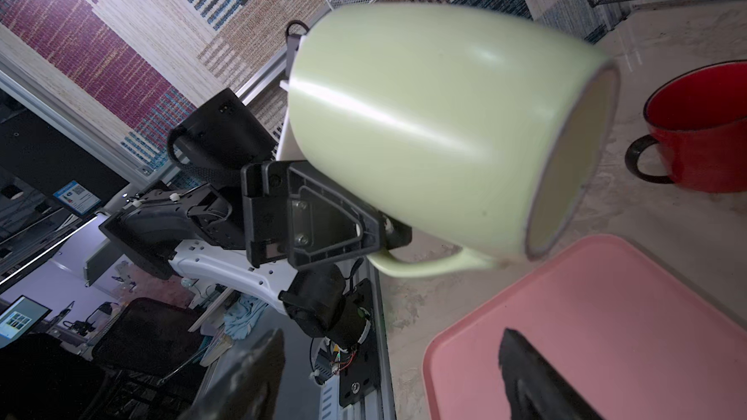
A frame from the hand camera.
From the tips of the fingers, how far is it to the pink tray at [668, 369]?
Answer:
Approximately 10.6 in
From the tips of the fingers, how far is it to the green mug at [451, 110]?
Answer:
Approximately 2.9 in
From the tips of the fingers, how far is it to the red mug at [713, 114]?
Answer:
Approximately 16.3 in
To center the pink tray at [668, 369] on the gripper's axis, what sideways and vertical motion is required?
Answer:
8.6 in right; 5.3 in down
